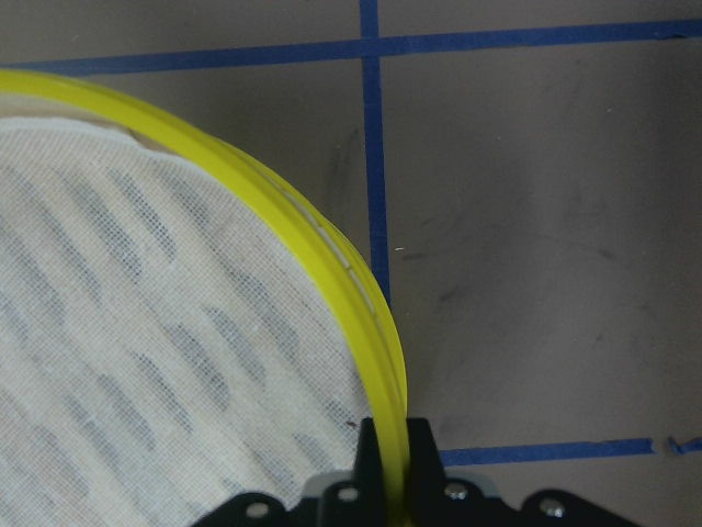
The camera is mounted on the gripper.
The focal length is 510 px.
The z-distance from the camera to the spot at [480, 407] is 29.7 cm.
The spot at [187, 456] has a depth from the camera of 16.3 cm.
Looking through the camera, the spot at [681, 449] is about 29.8 cm away.
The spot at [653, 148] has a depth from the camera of 28.7 cm.
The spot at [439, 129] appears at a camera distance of 28.7 cm.
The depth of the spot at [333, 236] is 15.0 cm.
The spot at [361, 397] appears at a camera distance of 15.4 cm.
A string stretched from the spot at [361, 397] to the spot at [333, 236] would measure 5.0 cm.
